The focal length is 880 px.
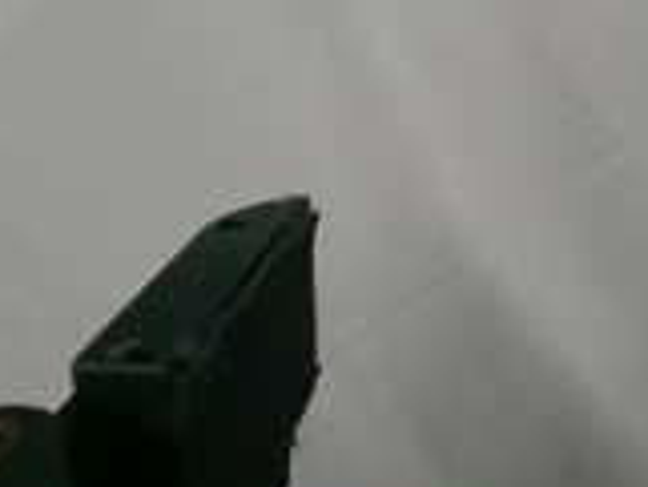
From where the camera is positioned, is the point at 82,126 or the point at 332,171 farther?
the point at 82,126

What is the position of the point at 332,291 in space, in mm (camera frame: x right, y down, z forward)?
(2, 8, 149)

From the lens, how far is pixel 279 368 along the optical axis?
89 mm

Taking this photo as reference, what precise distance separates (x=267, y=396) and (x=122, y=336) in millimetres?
17

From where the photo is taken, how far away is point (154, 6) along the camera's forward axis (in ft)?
0.631

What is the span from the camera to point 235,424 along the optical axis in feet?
0.258

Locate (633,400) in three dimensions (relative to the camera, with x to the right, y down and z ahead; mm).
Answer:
(45, 23, 123)

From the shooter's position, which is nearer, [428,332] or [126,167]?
[428,332]

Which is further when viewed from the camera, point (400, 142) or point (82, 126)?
point (82, 126)

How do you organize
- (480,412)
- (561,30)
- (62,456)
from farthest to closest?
(561,30) > (480,412) > (62,456)

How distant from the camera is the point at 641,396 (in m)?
0.123

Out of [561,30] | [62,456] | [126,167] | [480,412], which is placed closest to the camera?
[62,456]

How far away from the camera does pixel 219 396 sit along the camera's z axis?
0.075 meters

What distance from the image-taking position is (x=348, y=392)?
14.0 centimetres

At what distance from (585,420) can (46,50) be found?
137 mm

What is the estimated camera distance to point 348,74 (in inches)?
6.58

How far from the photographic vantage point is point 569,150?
14.4 cm

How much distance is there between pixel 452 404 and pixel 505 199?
0.035 m

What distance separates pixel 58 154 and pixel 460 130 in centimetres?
8.0

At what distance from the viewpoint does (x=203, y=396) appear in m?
0.072

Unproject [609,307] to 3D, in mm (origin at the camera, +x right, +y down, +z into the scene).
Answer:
(44, 10, 131)
